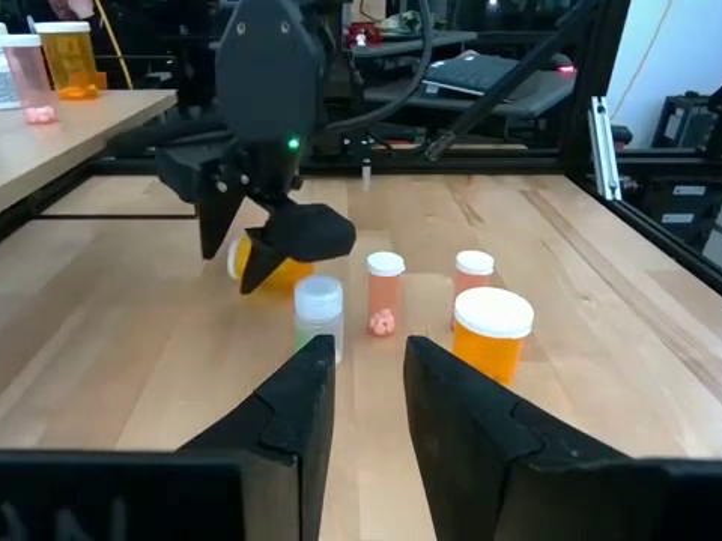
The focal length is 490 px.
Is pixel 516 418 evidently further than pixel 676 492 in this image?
Yes

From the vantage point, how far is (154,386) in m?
0.311

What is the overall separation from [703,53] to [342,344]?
247.3 cm

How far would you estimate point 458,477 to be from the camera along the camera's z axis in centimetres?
7.3

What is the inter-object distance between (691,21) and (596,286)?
2.213m

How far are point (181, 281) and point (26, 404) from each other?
163 millimetres

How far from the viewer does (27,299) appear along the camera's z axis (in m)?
0.392

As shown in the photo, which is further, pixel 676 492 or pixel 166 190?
pixel 166 190

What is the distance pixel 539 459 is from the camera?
0.189 feet

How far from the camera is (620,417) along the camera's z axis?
1.011ft

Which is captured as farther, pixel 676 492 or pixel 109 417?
pixel 109 417

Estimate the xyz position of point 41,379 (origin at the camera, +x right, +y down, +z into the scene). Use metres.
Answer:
(-0.216, 0.073, 0.311)

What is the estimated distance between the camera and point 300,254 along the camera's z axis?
35.4 cm

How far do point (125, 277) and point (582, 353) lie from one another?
38.5cm

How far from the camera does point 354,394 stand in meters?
0.314

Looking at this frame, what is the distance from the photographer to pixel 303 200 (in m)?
0.604

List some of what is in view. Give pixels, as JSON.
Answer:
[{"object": "white cap", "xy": [235, 259]}]

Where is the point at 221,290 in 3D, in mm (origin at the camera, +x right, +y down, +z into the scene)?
(-122, 18, 417)
